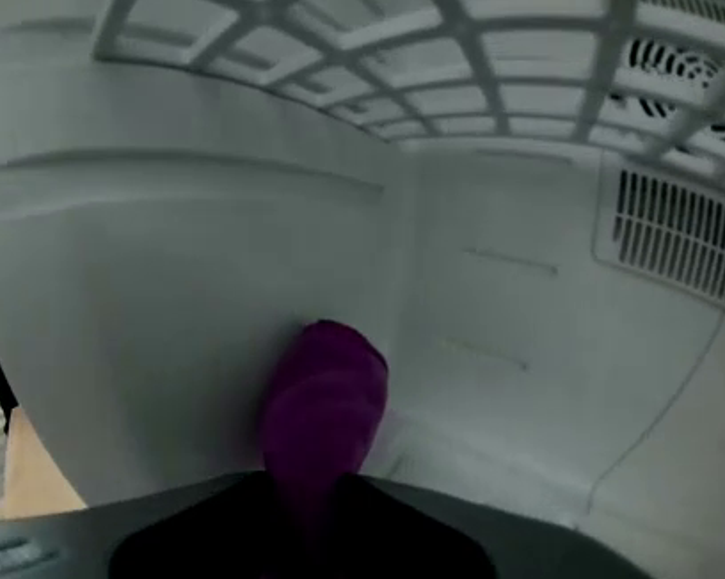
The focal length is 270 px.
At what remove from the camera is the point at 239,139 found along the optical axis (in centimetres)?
8.0

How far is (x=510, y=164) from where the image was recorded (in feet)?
0.472

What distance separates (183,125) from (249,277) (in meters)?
0.056

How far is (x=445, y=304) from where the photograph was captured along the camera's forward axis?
169 millimetres

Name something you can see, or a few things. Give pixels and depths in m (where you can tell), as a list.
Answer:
- wire shelf (482, 43)
- purple cloth (324, 400): 0.100 m

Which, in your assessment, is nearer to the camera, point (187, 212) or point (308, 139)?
point (187, 212)

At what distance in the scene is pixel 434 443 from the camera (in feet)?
0.542

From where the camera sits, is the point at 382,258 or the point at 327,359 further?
the point at 382,258

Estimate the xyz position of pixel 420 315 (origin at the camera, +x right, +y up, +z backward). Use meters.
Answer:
(0.038, -0.016, -0.177)

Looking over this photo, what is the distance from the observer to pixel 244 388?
0.100m

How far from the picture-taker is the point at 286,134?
0.313 ft

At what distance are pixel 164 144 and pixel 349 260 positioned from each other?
0.098m

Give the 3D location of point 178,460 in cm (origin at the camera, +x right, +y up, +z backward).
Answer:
(-7.0, -6.6, -7.5)

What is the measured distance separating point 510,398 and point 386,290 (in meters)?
0.104

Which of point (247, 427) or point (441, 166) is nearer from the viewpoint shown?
point (247, 427)

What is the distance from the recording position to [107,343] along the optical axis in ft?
0.179

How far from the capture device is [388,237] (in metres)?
0.168

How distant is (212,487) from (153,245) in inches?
3.03
